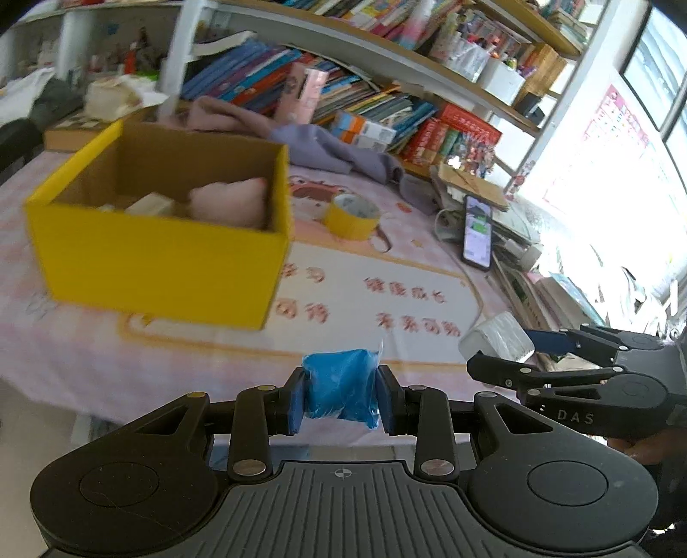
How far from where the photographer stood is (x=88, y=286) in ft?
0.723

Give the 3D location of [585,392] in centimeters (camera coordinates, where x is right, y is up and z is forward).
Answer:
(12.5, -5.0, 12.6)

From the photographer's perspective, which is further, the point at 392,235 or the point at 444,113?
the point at 444,113

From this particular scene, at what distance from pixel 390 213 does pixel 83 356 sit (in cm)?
56.3

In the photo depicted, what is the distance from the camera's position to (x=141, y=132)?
307 mm

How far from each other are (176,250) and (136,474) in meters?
0.203

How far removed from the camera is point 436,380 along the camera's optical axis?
35.3 centimetres

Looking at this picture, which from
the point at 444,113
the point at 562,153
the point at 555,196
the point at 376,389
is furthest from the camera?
the point at 555,196

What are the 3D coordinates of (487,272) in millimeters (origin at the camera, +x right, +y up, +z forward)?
(291, 49, 606)

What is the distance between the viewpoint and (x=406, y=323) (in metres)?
0.401

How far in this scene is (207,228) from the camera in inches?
8.34

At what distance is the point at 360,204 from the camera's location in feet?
1.724

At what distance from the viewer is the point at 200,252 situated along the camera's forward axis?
0.741ft

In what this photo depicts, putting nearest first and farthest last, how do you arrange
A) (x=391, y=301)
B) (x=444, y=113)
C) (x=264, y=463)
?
(x=264, y=463), (x=391, y=301), (x=444, y=113)

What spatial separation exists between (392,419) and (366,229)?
0.413m

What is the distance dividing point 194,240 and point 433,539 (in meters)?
0.232

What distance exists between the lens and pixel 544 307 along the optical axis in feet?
1.687

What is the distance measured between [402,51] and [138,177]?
605 millimetres

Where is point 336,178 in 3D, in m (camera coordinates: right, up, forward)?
(-0.017, 0.248, 0.642)

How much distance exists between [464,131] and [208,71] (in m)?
0.701

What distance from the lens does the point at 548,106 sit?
0.659 meters

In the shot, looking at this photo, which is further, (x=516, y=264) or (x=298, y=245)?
(x=516, y=264)
